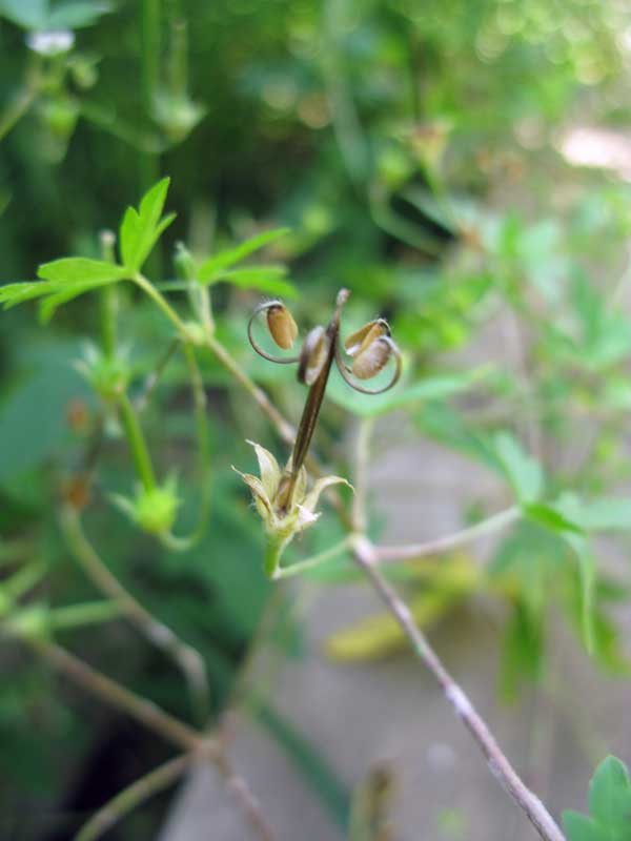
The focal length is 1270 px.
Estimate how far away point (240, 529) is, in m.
0.183
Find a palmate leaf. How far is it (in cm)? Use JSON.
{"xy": [144, 226], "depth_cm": 9.6}
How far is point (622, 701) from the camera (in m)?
0.175
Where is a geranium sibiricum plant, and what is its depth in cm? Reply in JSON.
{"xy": [312, 373], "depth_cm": 8.3}
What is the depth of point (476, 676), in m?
0.184
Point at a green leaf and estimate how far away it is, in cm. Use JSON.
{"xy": [401, 392], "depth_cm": 13.3}
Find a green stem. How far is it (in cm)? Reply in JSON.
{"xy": [108, 301], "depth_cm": 11.0}
